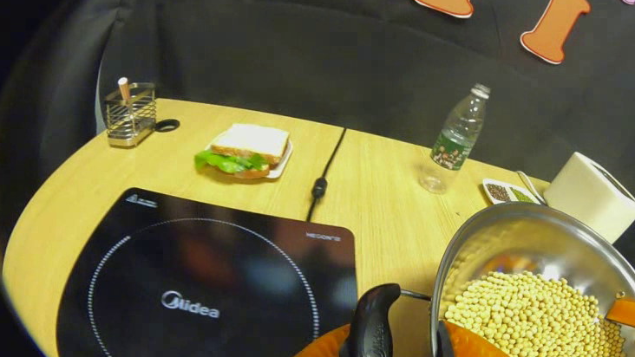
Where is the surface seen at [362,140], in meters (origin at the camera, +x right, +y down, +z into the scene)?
(0.098, -0.097, 0.614)

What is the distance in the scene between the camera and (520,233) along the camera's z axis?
20.4 cm

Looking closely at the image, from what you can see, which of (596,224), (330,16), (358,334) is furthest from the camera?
(330,16)

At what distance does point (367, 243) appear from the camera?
33.3 cm

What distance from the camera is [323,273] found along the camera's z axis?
23.9 centimetres

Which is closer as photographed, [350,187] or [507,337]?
[507,337]

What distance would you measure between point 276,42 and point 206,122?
0.27 metres

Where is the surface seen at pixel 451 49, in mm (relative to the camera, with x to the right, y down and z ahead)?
(292, -361, 542)

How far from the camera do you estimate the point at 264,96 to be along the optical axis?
2.331ft

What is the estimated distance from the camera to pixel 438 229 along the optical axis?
14.84 inches

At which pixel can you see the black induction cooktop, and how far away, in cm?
(191, 287), 20.1 cm

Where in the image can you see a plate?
[281,164]

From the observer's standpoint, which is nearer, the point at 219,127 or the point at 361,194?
the point at 361,194

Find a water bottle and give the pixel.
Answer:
(455, 139)

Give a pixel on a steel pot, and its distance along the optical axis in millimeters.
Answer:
(538, 243), 203 millimeters

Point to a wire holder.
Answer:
(130,112)

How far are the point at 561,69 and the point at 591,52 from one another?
138 millimetres

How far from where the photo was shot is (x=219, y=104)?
2.437ft

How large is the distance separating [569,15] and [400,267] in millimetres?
825

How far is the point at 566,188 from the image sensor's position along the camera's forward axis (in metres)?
0.43

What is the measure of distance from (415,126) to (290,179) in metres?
0.42

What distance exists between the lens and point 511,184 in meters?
0.52
